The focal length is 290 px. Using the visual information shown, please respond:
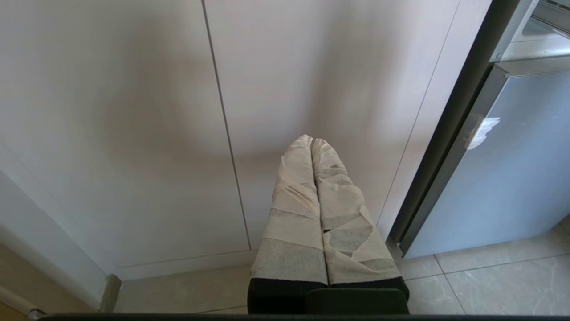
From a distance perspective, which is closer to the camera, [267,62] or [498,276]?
[267,62]

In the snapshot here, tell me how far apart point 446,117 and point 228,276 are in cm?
87.4

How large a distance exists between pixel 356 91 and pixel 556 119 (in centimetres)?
47.7

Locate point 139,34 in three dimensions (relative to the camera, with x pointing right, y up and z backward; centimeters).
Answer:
(-23.6, 21.0, -47.8)

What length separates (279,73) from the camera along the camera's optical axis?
1.865ft

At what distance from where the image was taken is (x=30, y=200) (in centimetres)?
68.4

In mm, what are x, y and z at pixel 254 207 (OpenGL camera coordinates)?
(-85, -130, -857)

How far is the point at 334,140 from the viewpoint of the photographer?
71.6 cm

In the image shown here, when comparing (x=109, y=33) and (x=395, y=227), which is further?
(x=395, y=227)

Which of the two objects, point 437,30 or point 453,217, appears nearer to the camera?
point 437,30

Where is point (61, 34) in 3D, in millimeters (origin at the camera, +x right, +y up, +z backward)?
(-347, 201, -459)

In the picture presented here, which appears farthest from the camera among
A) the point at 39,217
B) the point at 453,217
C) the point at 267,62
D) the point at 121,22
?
the point at 453,217

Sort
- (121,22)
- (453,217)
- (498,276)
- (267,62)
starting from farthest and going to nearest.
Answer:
(498,276) > (453,217) > (267,62) > (121,22)

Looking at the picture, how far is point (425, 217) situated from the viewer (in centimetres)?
90.5

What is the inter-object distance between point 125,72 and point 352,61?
0.421 metres

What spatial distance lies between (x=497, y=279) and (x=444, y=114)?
737 millimetres

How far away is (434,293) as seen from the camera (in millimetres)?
1031

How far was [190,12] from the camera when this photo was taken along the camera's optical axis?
1.534 feet

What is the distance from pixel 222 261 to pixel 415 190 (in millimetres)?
708

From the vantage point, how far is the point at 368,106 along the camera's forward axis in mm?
658

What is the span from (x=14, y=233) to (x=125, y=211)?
217mm

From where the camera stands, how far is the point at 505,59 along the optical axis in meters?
0.603

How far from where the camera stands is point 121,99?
0.554 m
